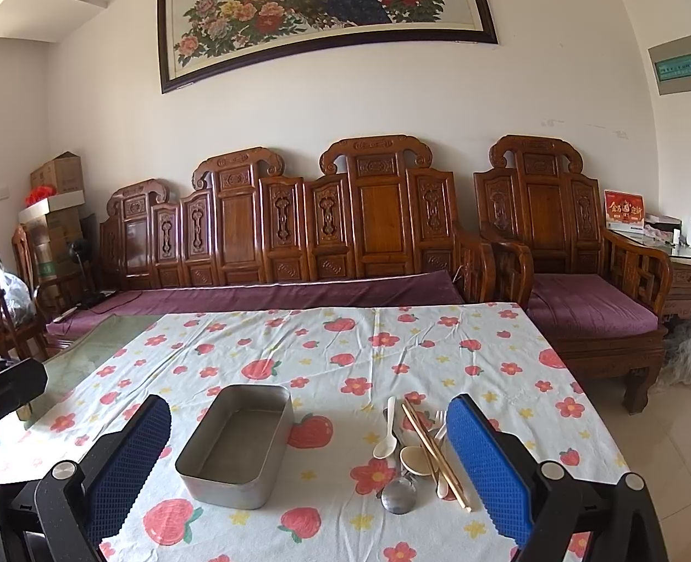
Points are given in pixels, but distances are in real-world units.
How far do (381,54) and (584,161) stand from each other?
1.137 meters

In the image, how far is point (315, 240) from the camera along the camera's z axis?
157.5cm

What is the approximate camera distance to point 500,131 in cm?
140.2

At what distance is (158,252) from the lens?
1.721m

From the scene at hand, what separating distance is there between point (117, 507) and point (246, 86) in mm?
1851

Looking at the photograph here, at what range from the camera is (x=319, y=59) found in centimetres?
142.0

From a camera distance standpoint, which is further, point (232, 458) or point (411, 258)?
point (411, 258)

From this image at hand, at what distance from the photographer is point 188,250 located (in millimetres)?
1685

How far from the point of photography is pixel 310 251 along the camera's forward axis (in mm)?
1581

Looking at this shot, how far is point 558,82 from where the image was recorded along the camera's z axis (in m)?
1.258

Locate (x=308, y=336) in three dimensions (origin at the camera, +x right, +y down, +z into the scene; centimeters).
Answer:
(-8.7, 13.3, 79.7)

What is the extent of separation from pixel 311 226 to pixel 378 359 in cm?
101.7

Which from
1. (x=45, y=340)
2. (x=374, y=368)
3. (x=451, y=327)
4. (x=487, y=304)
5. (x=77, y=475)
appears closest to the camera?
(x=77, y=475)

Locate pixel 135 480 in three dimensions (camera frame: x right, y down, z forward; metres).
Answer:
(-0.061, 0.059, 0.073)

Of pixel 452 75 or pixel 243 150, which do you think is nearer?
pixel 452 75

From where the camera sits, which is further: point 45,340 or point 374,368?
point 45,340

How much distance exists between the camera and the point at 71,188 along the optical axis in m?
1.664

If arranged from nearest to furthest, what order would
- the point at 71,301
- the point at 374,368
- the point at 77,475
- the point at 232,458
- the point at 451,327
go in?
the point at 77,475 → the point at 232,458 → the point at 374,368 → the point at 451,327 → the point at 71,301

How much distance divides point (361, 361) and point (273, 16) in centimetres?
172.4

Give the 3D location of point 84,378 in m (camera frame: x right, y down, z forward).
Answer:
(-0.651, 0.237, 0.639)

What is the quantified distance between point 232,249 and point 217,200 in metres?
0.272

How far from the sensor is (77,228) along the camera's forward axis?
1.676m

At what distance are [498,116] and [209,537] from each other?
179.6cm
